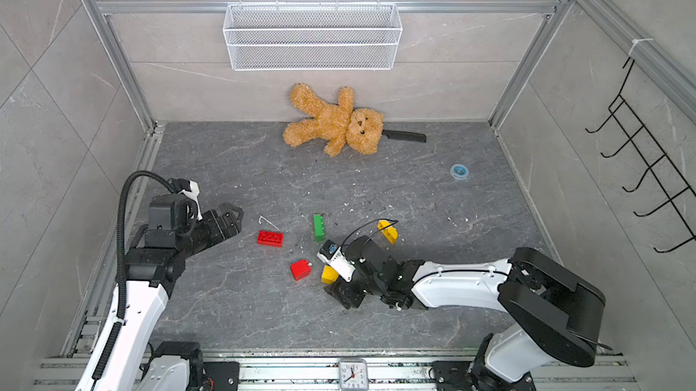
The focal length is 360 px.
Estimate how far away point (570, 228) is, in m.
0.94
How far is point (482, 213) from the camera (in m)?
1.02
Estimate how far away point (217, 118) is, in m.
1.26
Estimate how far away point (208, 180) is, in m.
1.08
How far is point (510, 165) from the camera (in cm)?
119.1
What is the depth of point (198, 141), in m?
1.18
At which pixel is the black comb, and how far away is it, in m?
(407, 136), 1.196 m
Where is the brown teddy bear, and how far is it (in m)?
(340, 124), 1.134 m
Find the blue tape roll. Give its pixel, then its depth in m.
(459, 172), 1.103 m
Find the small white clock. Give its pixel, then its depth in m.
(353, 374), 0.747 m
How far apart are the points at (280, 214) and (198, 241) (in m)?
0.37
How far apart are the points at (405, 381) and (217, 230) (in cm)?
50.9
